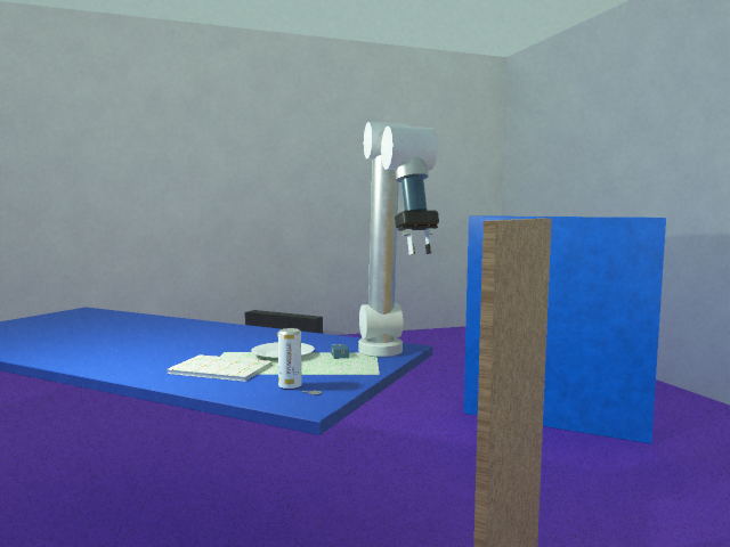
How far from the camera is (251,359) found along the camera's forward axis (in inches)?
58.59

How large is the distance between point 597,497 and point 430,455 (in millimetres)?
690

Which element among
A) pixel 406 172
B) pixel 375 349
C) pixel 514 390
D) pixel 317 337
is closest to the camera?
pixel 514 390

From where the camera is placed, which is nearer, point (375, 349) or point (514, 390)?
point (514, 390)

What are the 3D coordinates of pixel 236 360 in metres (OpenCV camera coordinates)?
(-0.340, 0.231, 1.476)

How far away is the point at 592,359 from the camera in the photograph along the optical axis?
2671 mm

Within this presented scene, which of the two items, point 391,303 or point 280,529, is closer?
point 391,303

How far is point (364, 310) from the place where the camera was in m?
1.581

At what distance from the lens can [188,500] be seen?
6.769 feet

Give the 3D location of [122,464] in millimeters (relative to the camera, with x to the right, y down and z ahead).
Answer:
(-1027, 809, 2357)

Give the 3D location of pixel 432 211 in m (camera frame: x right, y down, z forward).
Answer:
(0.153, -0.140, 1.256)

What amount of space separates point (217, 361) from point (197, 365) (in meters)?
0.053

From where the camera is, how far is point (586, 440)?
8.652 feet

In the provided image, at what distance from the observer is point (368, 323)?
61.27 inches

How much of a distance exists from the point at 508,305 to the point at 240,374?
26.80 inches

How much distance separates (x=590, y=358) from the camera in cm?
267.5

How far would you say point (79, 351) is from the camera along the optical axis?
1609 mm

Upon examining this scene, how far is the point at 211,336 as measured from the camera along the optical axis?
1811mm

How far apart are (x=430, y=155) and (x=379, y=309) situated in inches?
19.62

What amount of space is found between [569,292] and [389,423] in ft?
3.626

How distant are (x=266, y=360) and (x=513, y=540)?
28.92 inches

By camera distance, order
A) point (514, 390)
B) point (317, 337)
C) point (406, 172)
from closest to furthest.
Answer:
point (514, 390) < point (406, 172) < point (317, 337)

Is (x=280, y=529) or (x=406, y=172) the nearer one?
(x=406, y=172)
